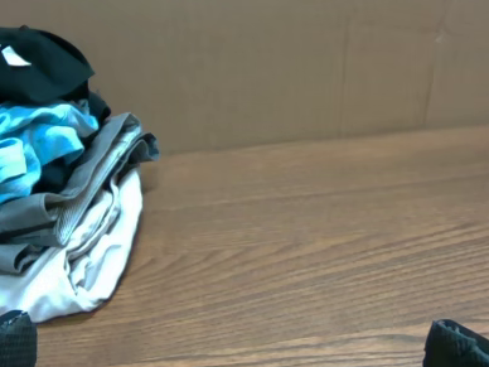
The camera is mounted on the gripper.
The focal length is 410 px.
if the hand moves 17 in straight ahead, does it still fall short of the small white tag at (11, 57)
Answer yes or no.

No.

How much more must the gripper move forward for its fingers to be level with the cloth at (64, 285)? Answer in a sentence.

The forward offset of the cloth at (64, 285) from the gripper's fingertips along the gripper's pointing direction is 18.8 cm.

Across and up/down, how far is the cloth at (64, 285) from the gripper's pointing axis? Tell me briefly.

Shift 13.5 cm to the left and 14.0 cm down.

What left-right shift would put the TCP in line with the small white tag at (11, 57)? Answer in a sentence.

I need to move sideways to line up with the small white tag at (11, 57), and the move is 18.4 cm to the left.

